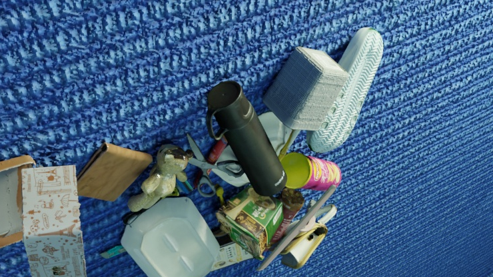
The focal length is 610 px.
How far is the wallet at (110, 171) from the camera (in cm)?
99.3
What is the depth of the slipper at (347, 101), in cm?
112.3
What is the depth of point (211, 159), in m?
1.105
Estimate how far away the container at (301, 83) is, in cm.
104.5
